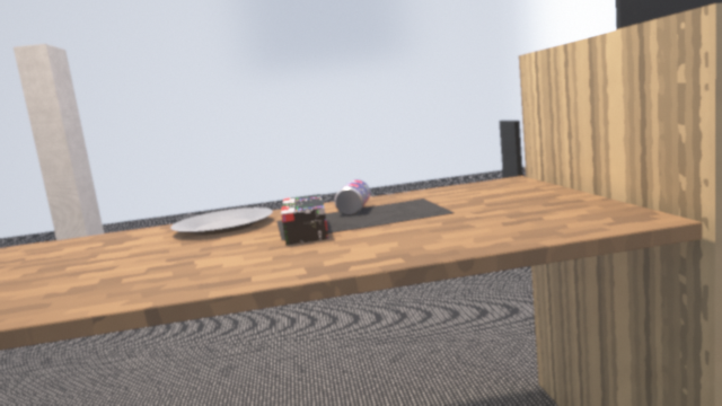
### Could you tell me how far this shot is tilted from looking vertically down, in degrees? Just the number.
80

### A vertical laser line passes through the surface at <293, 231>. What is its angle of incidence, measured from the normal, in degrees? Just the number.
90

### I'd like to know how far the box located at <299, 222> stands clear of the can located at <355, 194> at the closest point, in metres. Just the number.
0.036

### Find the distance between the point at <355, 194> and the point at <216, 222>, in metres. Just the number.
0.368

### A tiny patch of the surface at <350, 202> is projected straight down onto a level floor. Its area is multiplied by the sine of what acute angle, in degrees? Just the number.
0

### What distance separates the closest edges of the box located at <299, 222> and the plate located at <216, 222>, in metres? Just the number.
0.060

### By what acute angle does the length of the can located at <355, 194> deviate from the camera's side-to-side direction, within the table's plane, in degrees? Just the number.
80

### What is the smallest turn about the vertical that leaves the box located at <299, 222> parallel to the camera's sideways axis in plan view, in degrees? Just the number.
83

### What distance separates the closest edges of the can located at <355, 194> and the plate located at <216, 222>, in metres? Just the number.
0.155

